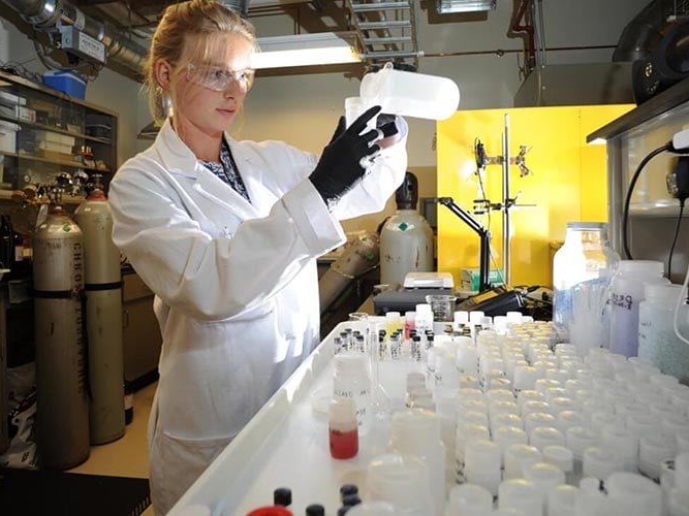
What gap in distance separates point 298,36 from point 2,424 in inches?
96.8

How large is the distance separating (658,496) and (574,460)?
0.12 m

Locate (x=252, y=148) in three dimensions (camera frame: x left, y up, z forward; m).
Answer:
(0.26, 0.31, 1.36)

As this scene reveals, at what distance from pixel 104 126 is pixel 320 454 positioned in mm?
3573

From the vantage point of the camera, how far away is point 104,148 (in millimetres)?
3588

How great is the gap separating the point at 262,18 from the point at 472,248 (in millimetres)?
2613

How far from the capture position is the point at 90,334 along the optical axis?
2.53m

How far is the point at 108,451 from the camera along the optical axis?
8.09 feet

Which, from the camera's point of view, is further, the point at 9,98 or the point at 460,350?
the point at 9,98

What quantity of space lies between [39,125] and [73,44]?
533 millimetres

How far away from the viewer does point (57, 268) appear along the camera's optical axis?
7.57 ft

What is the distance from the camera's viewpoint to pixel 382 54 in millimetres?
3066

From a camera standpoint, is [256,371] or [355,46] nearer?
[256,371]

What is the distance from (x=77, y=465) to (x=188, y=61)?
2.11m

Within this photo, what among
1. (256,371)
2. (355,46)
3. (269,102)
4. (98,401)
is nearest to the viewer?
(256,371)

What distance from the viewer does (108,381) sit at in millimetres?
2553

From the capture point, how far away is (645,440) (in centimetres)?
52

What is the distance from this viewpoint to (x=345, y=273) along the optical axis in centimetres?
327

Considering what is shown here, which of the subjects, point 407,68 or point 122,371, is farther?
point 122,371

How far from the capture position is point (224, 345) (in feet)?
3.55

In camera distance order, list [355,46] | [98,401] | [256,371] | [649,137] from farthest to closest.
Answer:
[355,46] → [98,401] → [649,137] → [256,371]

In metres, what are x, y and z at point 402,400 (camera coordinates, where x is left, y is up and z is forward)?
(-0.09, -0.23, 0.79)

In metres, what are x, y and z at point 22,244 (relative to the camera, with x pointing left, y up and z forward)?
(1.71, 0.07, 2.57)
